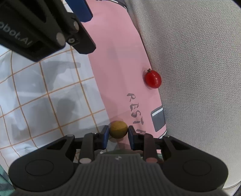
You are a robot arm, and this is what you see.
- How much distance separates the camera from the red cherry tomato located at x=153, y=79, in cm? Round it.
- ~18 centimetres
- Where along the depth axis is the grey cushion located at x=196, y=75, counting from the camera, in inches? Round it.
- ~6 inches
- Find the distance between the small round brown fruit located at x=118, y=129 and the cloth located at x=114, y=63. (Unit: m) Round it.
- ~0.09 metres
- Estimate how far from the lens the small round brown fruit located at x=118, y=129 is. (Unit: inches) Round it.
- ~5 inches
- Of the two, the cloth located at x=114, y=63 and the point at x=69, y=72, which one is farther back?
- the cloth located at x=114, y=63
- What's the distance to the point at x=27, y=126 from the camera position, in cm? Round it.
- ~10 centimetres
